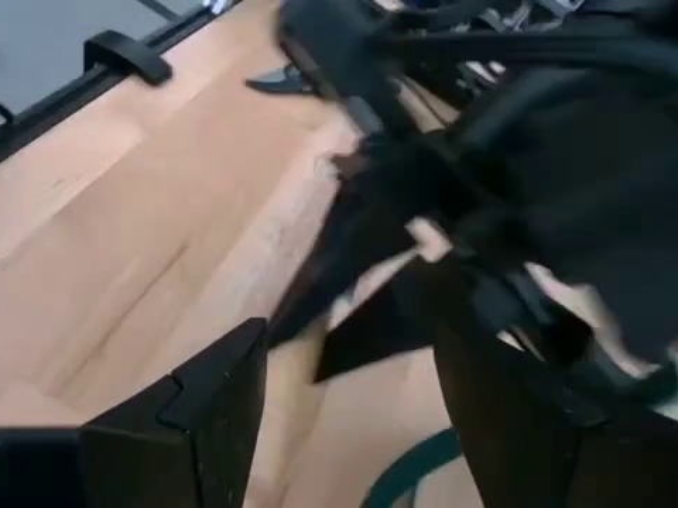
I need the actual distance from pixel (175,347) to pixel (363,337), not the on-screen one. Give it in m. 0.122 m
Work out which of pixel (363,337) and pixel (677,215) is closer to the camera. pixel (677,215)
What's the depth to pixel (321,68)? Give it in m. 0.122 m
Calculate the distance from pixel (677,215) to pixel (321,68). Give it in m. 0.089 m
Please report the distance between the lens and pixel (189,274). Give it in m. 0.270 m
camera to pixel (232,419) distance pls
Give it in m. 0.075 m
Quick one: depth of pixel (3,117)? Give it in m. 0.265 m
